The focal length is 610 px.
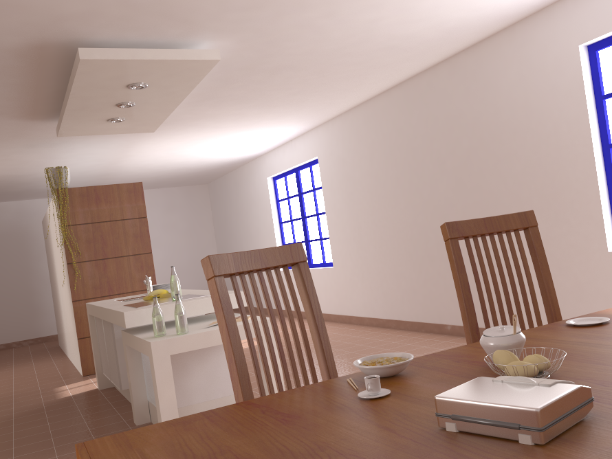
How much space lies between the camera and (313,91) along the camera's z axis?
19.4 feet

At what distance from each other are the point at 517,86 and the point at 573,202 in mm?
1017

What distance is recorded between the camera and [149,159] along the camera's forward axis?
8288mm

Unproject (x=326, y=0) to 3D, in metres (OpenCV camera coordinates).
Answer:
(0.12, -1.39, 3.72)

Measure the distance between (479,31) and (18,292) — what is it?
884 cm

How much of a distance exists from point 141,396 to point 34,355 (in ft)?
18.2

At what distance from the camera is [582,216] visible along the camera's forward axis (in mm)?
4354

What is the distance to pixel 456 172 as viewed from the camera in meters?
5.49

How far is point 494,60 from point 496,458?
15.2 ft

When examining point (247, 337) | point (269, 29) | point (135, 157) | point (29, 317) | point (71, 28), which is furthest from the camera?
point (29, 317)

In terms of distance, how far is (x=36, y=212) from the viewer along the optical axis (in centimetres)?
1065

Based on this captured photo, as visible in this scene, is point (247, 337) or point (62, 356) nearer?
point (247, 337)

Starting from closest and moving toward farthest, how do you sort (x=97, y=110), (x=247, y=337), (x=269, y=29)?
1. (x=247, y=337)
2. (x=269, y=29)
3. (x=97, y=110)

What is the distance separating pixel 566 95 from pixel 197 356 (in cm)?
313

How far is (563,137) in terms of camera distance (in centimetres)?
442

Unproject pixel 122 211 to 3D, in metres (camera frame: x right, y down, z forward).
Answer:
(-2.01, -0.19, 6.69)

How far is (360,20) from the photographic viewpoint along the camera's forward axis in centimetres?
415

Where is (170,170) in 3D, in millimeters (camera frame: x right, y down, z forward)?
(-2128, -925, 9607)

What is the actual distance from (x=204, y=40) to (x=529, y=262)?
298 centimetres

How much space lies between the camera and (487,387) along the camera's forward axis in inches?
37.6

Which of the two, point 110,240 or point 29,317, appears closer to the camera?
point 110,240

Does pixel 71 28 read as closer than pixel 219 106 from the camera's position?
Yes

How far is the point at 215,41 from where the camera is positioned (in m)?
4.15
